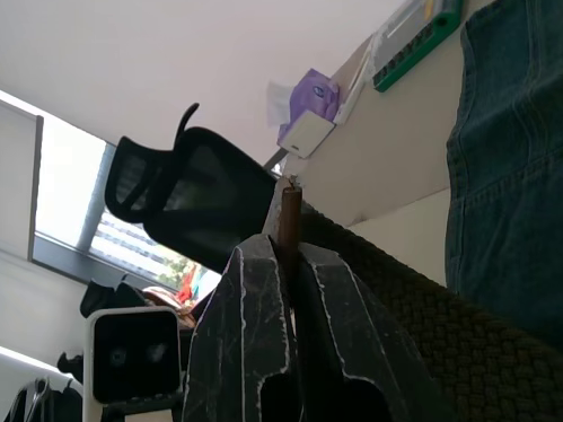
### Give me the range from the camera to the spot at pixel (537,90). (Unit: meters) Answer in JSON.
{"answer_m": 0.304}

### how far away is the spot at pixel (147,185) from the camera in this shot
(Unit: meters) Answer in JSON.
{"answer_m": 1.203}

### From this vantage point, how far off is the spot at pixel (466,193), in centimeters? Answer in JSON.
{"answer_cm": 34.3}

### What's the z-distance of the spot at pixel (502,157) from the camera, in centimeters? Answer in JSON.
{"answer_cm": 32.5}

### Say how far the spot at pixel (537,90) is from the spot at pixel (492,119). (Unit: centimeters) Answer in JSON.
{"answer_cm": 3.9}

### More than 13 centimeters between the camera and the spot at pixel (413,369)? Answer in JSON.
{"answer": false}

